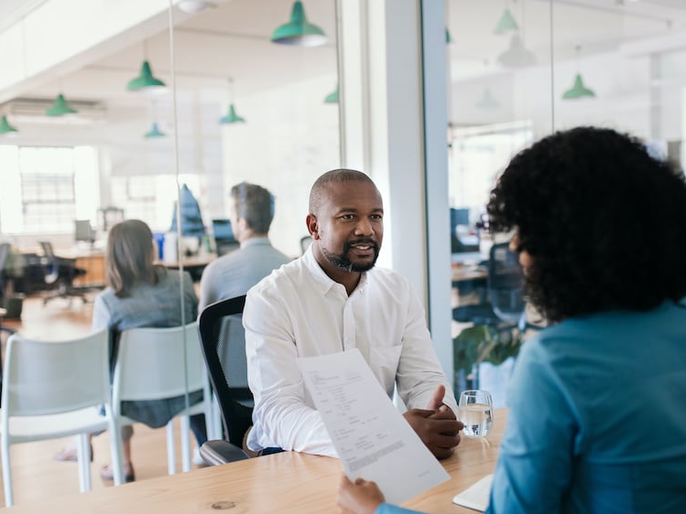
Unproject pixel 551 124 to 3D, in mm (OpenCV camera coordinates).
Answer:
(1221, -773, 4317)

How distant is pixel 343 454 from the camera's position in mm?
1200

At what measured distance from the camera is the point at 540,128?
4387mm

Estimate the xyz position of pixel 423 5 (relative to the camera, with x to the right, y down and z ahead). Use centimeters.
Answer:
(36, -111, 328)

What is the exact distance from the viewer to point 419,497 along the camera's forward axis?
1.35m

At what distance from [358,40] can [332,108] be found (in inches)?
14.5

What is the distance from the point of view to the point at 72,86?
10.4 feet

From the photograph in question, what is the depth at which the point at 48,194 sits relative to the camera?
3.09m

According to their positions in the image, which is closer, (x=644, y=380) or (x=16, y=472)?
(x=644, y=380)

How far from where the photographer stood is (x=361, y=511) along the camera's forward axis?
1.16 metres

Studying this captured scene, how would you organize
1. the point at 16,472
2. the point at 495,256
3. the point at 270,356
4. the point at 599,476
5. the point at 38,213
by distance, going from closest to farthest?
the point at 599,476 < the point at 270,356 < the point at 38,213 < the point at 16,472 < the point at 495,256

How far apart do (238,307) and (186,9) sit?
1749 millimetres

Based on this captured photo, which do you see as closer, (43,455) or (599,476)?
(599,476)

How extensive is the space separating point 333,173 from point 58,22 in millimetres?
1709

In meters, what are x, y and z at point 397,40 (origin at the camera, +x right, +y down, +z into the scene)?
(0.24, -0.94, 3.23)

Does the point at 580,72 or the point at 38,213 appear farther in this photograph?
the point at 580,72

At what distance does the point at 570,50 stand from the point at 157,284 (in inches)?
106

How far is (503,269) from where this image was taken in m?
4.80

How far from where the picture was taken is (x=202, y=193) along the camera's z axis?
3.31 metres

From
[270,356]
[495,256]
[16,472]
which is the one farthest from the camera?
[495,256]

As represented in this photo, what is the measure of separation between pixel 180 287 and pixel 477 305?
2.08 m

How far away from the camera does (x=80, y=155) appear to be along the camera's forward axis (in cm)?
319

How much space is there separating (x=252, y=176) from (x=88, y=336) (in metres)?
1.02
